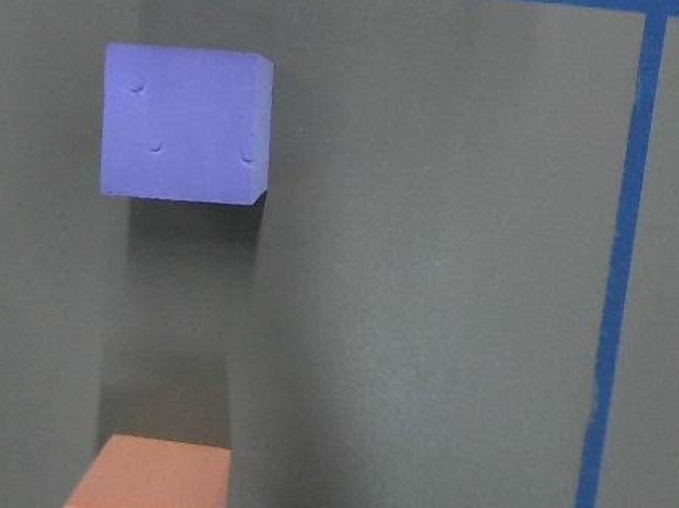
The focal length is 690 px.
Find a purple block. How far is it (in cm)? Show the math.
Location: (186, 132)
Opposite edges: (181, 199), (190, 49)
Size in pixels = √((190 - 181)² + (199 - 49)²) = 150 px
True size ≈ 5.9 cm
Depth = focal length · true size / size in pixels = 690 · 5.9 / 150 = 27.1 cm
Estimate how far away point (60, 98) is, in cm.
33.3
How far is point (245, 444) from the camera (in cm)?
34.5
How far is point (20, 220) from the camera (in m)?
0.338
